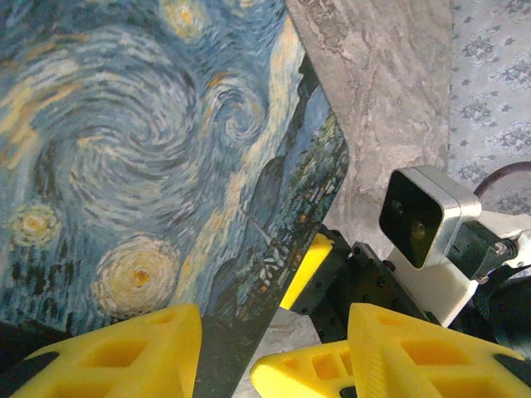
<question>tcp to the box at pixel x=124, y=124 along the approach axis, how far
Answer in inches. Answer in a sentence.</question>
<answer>The approach-axis offset between the TCP and the box at pixel x=124, y=124 is 0.6 in.</answer>
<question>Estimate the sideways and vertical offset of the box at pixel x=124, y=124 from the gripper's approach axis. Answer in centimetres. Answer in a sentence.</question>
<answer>To line the gripper up with the box at pixel x=124, y=124 in its own frame, it should move 3.9 cm to the left and 5.3 cm up.</answer>
